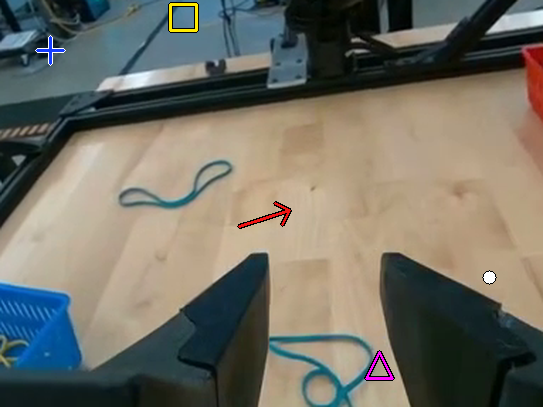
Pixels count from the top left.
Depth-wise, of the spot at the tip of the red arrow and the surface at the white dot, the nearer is the surface at the white dot.
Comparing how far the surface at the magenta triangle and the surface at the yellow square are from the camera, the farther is the surface at the yellow square.
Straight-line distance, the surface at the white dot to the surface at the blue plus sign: 4.426 metres.
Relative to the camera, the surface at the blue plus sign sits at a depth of 3.987 metres.
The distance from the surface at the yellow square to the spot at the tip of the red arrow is 3.966 metres.
